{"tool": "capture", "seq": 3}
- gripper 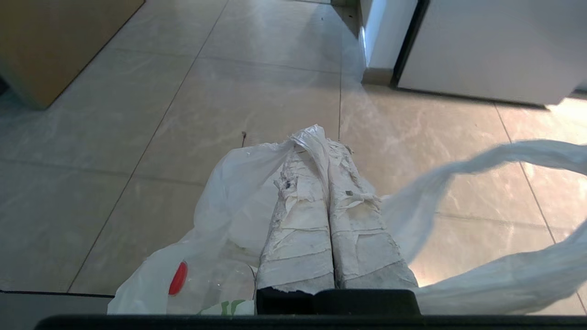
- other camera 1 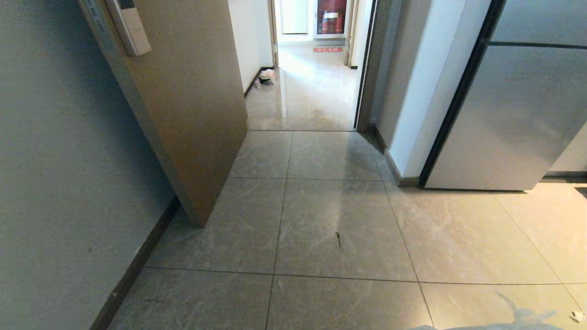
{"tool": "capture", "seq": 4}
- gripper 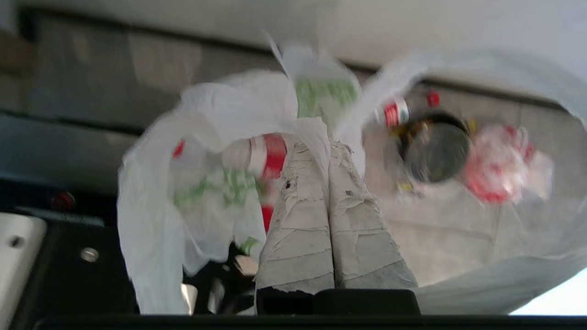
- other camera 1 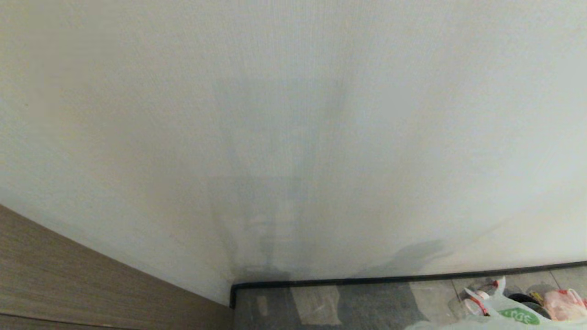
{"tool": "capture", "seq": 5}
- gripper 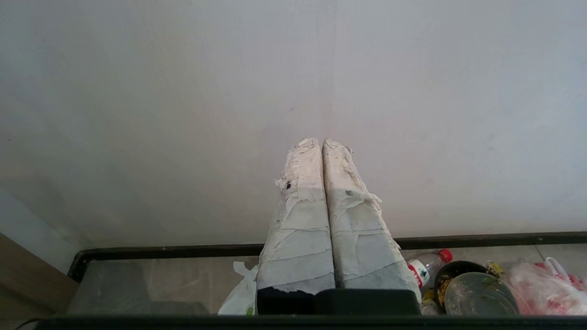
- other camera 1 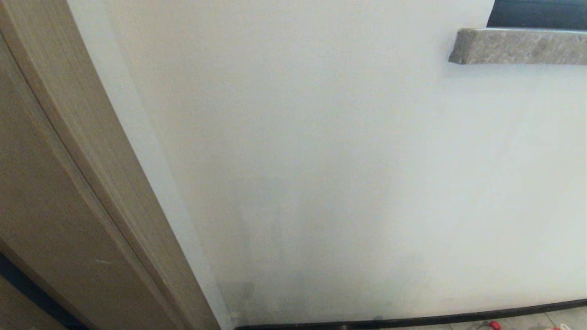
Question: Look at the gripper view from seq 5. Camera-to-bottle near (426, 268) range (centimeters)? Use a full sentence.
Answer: From where the picture was taken, the bottle near (426, 268) is about 72.3cm away.

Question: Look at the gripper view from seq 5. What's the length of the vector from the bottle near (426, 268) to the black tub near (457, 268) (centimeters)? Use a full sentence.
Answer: The Euclidean distance from the bottle near (426, 268) to the black tub near (457, 268) measures 6.9cm.

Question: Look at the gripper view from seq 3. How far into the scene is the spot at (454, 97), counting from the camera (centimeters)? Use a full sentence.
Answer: Along the camera's viewing axis, the spot at (454, 97) is 117.4cm out.

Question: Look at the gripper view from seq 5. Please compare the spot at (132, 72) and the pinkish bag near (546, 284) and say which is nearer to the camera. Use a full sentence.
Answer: Between the pinkish bag near (546, 284) and the spot at (132, 72), the nearer to the camera turns out to be the spot at (132, 72).

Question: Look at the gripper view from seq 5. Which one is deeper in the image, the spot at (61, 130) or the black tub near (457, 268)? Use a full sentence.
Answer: Of the black tub near (457, 268) and the spot at (61, 130), the one farther from the camera is the black tub near (457, 268).

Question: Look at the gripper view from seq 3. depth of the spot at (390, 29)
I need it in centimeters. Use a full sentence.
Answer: The depth of the spot at (390, 29) is 102.4cm.

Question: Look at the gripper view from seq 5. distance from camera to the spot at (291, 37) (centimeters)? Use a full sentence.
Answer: The camera is separated from the spot at (291, 37) by 38.8cm.

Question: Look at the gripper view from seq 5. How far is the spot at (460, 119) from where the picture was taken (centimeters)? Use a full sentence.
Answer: The spot at (460, 119) has a depth from the camera of 49.2cm.

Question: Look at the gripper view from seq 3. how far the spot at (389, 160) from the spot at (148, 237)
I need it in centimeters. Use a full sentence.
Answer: A string stretched from the spot at (389, 160) to the spot at (148, 237) would measure 73.9cm.

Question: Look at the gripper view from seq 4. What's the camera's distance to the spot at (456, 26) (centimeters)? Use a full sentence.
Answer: From the lens, the spot at (456, 26) is about 68.6cm away.

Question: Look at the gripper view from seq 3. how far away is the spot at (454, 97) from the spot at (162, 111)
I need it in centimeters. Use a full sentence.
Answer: The distance of the spot at (162, 111) from the spot at (454, 97) is about 111.2cm.

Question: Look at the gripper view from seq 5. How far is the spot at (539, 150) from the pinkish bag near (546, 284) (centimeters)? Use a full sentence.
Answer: From the spot at (539, 150) to the pinkish bag near (546, 284) it is 35.9cm.

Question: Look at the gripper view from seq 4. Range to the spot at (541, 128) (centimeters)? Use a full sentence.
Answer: Relative to the camera, the spot at (541, 128) sits at a depth of 76.3cm.

